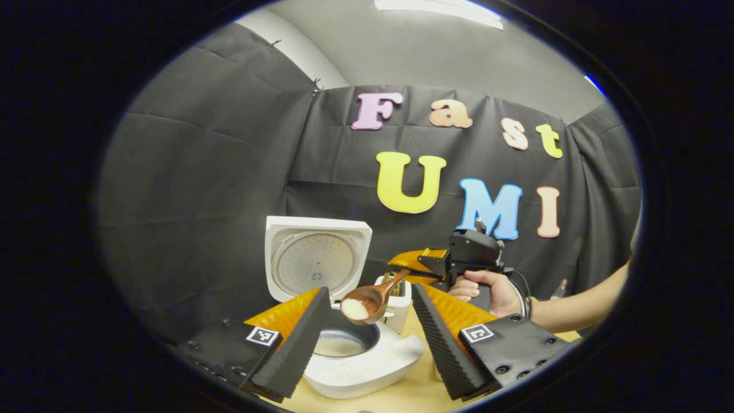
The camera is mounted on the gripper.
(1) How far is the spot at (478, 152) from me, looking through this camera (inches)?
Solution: 32.0
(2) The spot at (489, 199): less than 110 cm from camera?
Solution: yes
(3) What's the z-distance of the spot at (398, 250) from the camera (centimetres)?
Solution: 86.6
